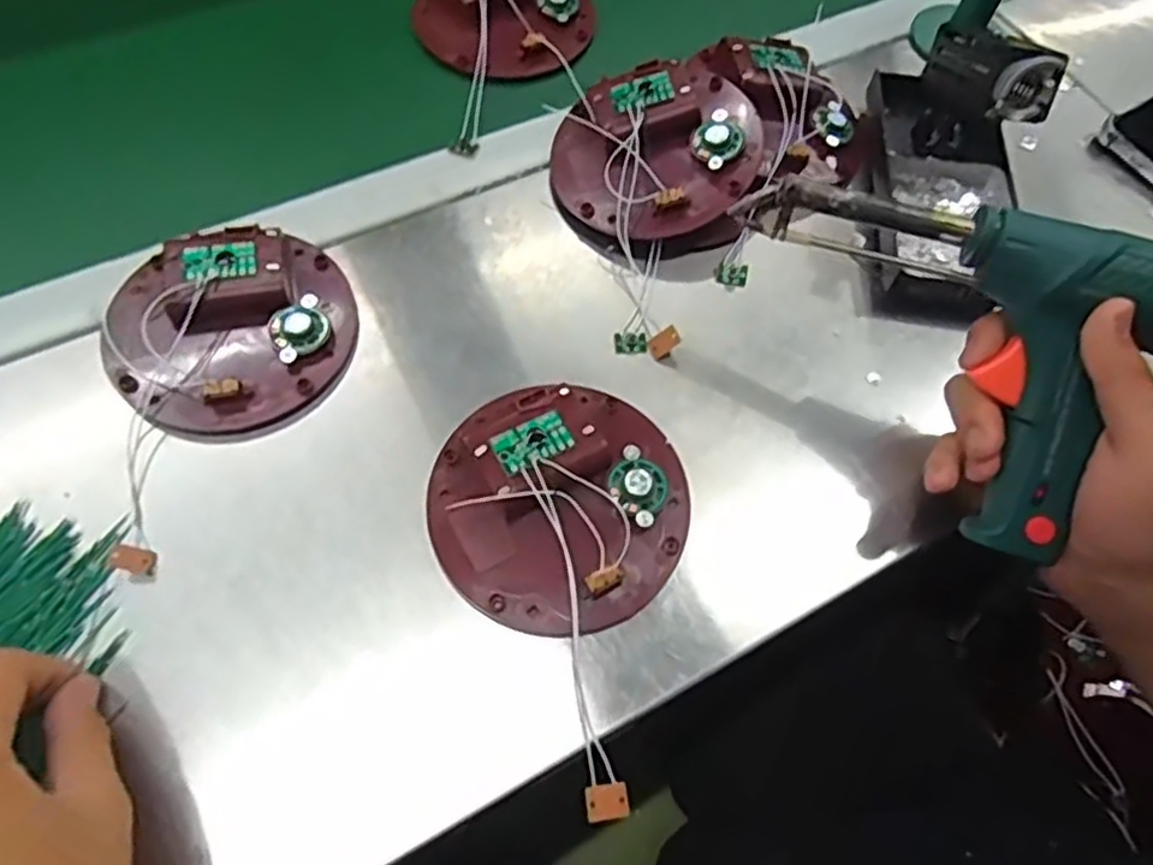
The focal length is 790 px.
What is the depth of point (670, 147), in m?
0.445
